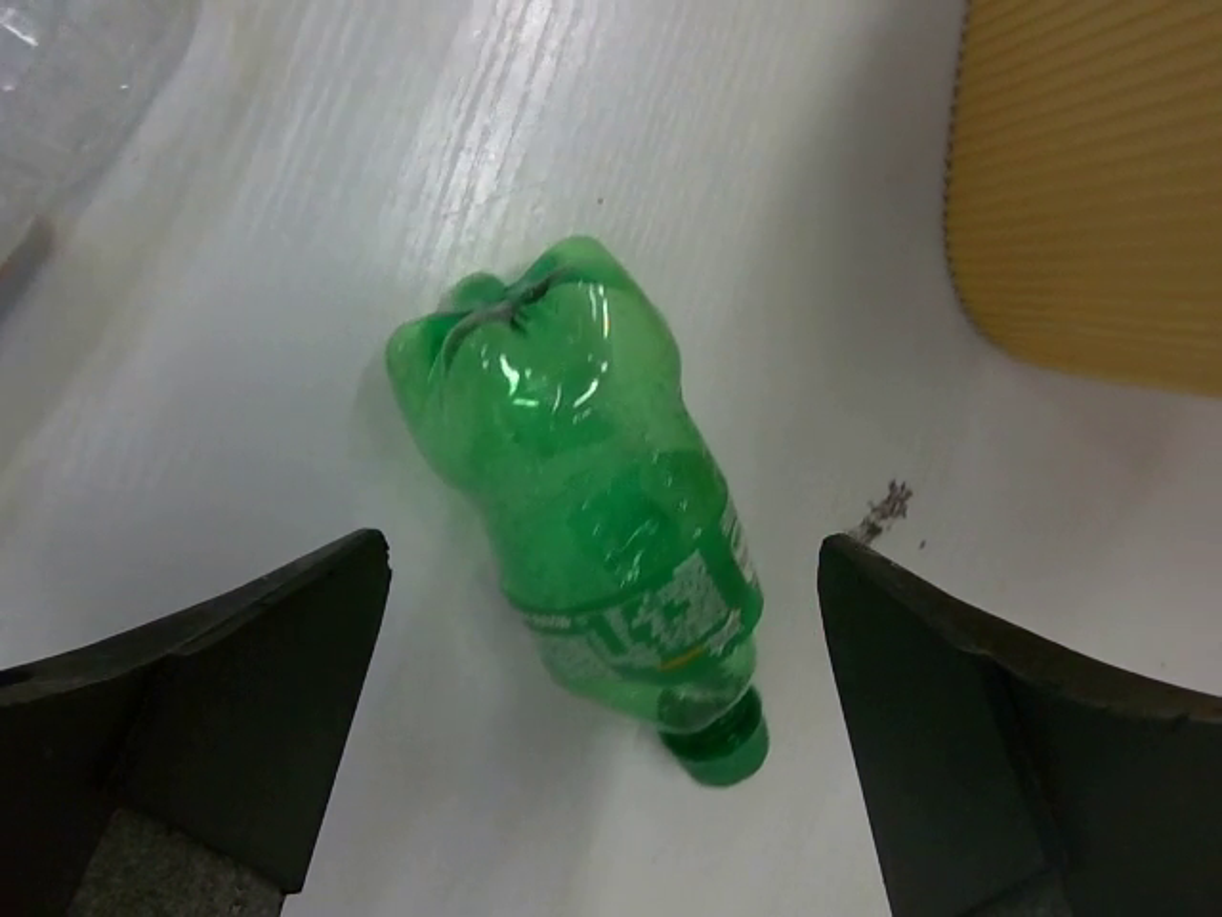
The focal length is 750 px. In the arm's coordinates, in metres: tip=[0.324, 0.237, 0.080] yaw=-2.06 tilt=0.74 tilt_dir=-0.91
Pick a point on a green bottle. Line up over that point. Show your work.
Green bottle: at (537, 390)
Where the gripper would land: (583, 534)
Gap right in the image ≈ -0.010 m
Gap up in the image ≈ 0.031 m
Image right, in the arm's axes = (cos(yaw), sin(yaw)) = (cos(-2.06), sin(-2.06)) = (-0.470, -0.883)
Image up, in the arm's axes = (-sin(yaw), cos(yaw)) = (0.883, -0.470)
Move = gap right × image right + gap up × image up = -0.010 × (-0.470, -0.883) + 0.031 × (0.883, -0.470) = (0.032, -0.006) m
Target = tip + move = (0.324, 0.237) + (0.032, -0.006) = (0.356, 0.231) m
Distance to move = √(0.032² + (-0.006)²) = 0.033 m
Lined up before the move (within 0.02 m)? 0.033 ≥ 0.02, so no
